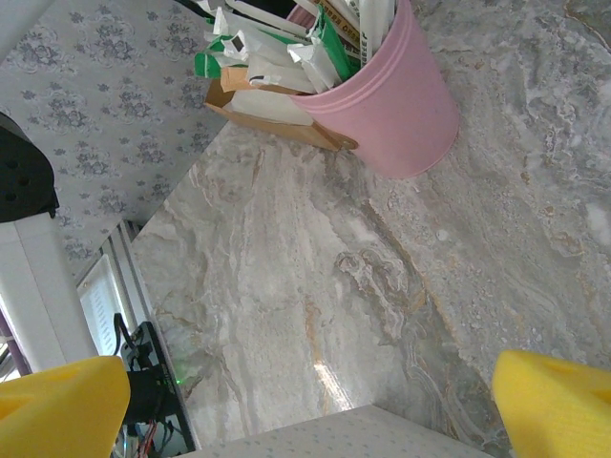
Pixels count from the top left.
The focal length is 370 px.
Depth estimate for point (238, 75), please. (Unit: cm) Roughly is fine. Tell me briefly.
In this image, the depth of point (238, 75) is roughly 23 cm.
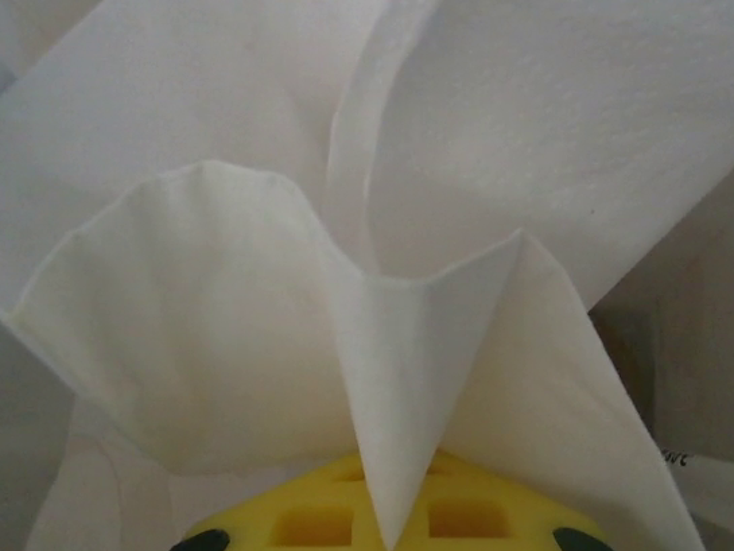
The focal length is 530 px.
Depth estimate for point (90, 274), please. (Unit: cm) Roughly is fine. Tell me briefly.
In this image, the depth of point (90, 274) is roughly 11 cm.
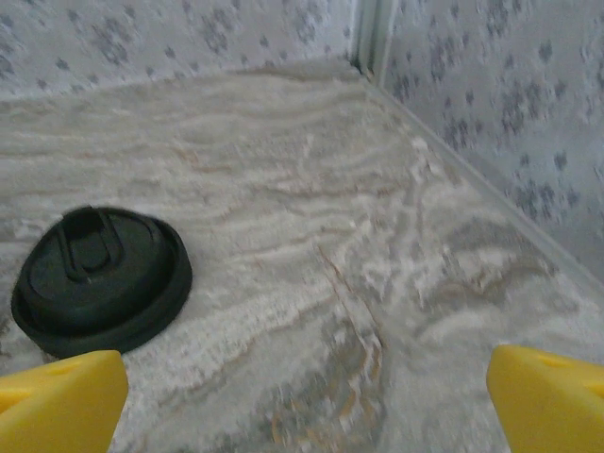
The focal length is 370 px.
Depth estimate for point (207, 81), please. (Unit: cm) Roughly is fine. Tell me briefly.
In this image, the depth of point (207, 81) is roughly 41 cm.
